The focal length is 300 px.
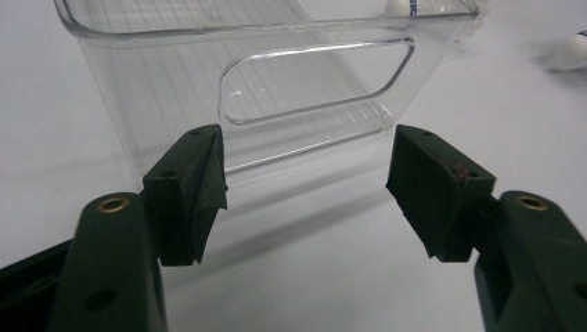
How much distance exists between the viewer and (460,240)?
8.0 centimetres

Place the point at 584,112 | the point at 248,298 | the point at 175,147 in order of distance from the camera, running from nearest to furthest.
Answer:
1. the point at 175,147
2. the point at 248,298
3. the point at 584,112

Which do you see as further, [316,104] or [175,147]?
[316,104]

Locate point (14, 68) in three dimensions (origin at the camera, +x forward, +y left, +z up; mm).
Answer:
(152, 142, 50)

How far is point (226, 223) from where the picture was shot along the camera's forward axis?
0.13m

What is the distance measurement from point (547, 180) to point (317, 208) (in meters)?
0.17

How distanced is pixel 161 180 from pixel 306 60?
0.552 feet

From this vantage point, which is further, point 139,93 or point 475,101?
point 475,101

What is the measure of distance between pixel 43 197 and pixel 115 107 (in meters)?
0.07

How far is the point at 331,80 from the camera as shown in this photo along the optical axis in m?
0.21

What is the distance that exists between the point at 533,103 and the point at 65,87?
337 mm

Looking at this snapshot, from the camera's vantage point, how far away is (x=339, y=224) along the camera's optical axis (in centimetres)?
14.4

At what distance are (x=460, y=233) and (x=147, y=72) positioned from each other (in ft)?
0.31

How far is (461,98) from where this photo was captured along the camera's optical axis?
23.2 cm

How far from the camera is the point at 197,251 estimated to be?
0.262ft

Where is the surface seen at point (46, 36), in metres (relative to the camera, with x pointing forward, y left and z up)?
(0.170, 0.140, 0.074)

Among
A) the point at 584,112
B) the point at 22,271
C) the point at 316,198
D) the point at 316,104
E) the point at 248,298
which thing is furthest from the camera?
the point at 584,112

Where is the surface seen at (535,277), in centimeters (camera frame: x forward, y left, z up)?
(5.4, -4.4, -2.0)

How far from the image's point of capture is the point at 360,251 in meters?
0.14

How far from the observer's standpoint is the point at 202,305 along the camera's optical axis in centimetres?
11.2

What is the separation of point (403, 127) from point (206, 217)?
0.07 metres

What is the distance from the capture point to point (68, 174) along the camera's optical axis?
0.419 ft
